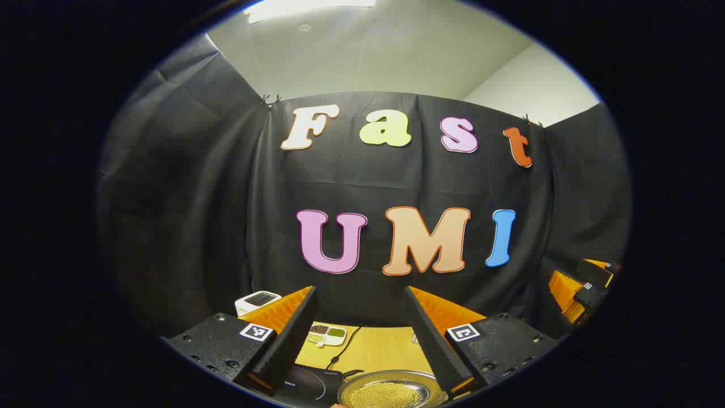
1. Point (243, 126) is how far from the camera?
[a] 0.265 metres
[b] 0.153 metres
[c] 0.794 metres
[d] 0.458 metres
[c]
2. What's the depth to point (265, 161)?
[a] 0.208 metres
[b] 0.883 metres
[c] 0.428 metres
[b]
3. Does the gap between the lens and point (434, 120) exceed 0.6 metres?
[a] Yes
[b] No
[a]
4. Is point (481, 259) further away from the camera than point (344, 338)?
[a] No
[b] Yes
[b]
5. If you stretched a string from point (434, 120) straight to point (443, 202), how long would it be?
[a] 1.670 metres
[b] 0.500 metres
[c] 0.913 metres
[b]
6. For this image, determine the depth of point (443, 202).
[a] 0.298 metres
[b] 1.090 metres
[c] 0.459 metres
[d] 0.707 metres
[d]
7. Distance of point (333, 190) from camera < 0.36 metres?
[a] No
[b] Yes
[a]
